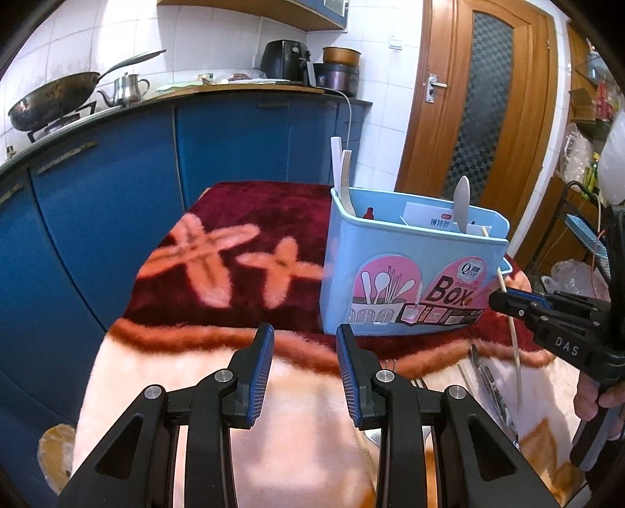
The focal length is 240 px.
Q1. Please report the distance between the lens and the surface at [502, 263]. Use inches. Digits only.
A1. 7.3

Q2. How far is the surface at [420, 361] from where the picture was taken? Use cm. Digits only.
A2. 18.1

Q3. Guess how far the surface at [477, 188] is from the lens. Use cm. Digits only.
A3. 110.9

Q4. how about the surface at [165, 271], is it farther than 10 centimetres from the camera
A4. yes

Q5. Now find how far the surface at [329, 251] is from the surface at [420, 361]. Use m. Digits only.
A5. 0.124

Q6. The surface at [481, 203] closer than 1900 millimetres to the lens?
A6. yes

